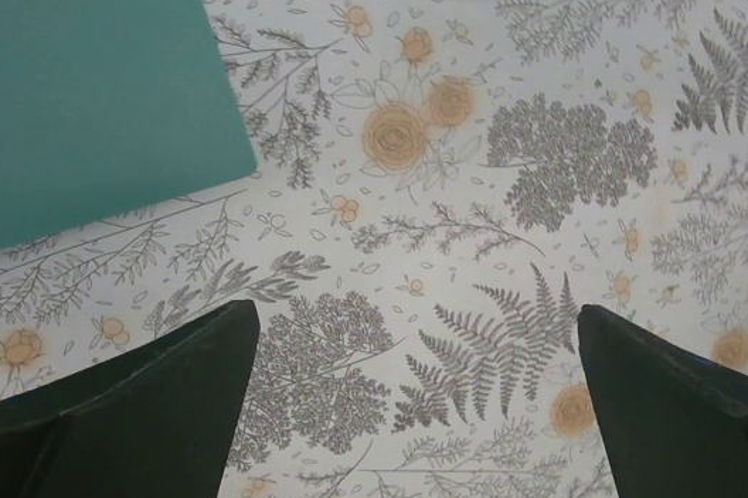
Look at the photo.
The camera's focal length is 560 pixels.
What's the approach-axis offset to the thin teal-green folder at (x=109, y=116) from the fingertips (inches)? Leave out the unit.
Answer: 6.0
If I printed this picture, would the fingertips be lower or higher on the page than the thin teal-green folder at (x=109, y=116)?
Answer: lower
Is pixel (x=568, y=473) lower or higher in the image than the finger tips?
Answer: lower
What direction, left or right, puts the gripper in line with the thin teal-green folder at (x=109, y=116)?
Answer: left
